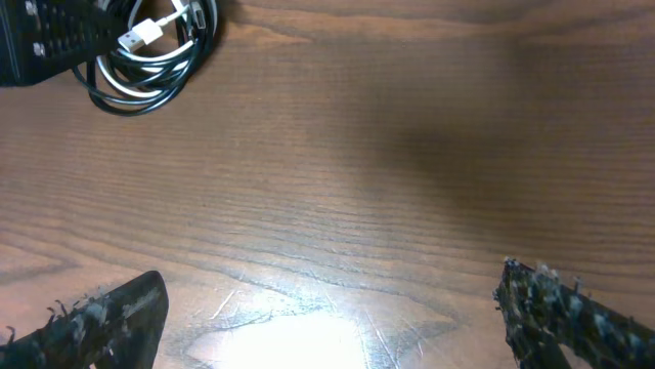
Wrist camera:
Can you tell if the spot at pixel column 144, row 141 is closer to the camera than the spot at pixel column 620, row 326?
No.

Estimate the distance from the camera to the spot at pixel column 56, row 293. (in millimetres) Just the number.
253

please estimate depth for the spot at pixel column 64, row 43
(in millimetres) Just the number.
195

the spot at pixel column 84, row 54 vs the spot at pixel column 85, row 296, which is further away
spot at pixel column 85, row 296

